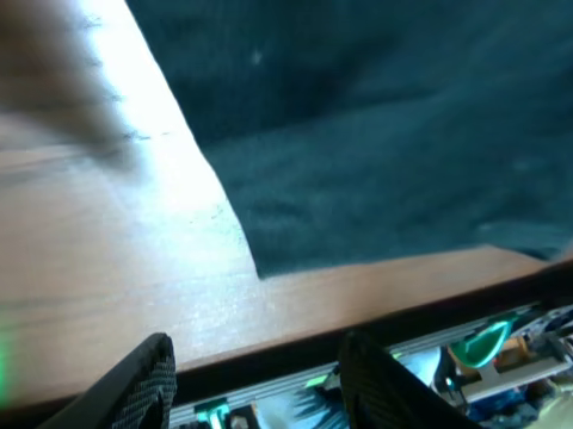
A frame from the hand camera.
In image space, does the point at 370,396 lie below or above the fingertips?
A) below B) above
A
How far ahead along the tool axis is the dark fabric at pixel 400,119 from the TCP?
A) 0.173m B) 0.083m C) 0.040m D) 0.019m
C
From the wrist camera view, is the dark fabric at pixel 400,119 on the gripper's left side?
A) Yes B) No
B
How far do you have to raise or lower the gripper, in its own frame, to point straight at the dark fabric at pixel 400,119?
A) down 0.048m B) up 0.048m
B
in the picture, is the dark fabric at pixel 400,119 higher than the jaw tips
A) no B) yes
B
